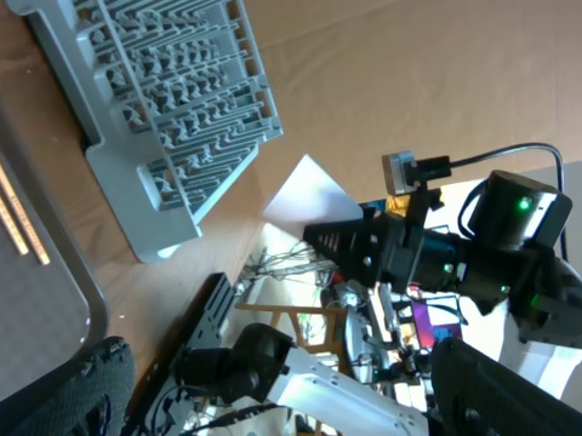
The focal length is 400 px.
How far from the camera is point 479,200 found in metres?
0.37

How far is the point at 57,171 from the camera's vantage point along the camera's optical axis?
1.382 ft

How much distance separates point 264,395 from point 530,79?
29.57 inches

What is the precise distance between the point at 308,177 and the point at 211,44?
563mm

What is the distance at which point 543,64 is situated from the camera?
0.75 metres

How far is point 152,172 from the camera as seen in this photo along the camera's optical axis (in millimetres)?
468

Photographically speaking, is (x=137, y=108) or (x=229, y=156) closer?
(x=137, y=108)

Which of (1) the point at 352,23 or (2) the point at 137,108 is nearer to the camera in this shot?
(2) the point at 137,108

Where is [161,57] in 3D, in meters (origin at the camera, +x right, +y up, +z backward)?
(-0.201, 0.250, -0.606)

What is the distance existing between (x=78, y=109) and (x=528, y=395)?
0.50 m

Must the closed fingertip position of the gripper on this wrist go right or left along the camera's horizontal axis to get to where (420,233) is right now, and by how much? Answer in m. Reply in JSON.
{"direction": "right", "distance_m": 0.118}

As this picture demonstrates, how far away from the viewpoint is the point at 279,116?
906mm

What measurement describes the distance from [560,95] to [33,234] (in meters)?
0.91

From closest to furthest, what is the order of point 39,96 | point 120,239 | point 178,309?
point 39,96 → point 120,239 → point 178,309

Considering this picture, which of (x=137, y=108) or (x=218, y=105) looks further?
(x=218, y=105)

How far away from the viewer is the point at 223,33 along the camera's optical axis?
768 millimetres

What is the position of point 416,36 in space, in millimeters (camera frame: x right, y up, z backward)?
(245, 354, -772)

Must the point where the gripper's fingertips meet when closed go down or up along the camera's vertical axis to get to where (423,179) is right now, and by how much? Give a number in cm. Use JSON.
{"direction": "up", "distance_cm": 6.9}

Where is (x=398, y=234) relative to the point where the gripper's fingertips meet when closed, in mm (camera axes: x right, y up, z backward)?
(97, 19, -251)

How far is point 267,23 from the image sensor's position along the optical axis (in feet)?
2.68

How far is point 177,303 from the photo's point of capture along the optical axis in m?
0.58

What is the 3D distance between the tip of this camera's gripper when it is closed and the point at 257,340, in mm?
406

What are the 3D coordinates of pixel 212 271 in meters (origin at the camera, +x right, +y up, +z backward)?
(-0.139, -0.096, -0.695)

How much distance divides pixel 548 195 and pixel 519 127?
554 mm

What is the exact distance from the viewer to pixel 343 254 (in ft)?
1.17

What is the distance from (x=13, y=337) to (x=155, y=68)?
418 millimetres

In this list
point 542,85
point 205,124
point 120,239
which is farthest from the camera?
point 542,85
